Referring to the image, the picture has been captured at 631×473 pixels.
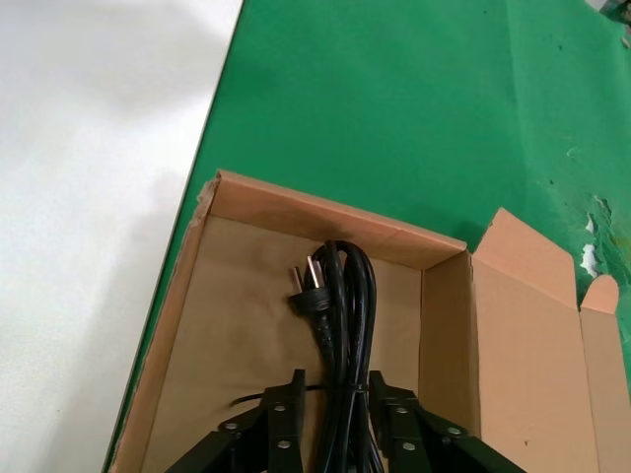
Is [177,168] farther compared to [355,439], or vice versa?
[177,168]

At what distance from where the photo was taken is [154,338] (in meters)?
0.186

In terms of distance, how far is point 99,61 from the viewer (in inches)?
10.19

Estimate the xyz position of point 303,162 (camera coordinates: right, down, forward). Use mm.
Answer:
(-11, -59, 297)

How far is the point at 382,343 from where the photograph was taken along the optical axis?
0.278 m

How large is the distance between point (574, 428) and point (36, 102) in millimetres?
446

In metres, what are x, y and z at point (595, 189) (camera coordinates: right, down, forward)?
(0.310, -0.055, 0.426)

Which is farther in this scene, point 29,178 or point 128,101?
point 128,101

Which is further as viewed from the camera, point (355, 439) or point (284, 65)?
point (284, 65)

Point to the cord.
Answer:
[340, 297]

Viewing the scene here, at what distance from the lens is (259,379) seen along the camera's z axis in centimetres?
23.8

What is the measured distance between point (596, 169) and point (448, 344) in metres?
0.330

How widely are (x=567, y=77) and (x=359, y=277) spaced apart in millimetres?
434

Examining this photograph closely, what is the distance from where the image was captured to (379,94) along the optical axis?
1.143ft

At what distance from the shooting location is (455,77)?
0.396 metres

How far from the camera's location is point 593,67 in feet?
1.673

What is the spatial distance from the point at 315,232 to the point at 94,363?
0.151 m

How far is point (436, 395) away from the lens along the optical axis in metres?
0.260
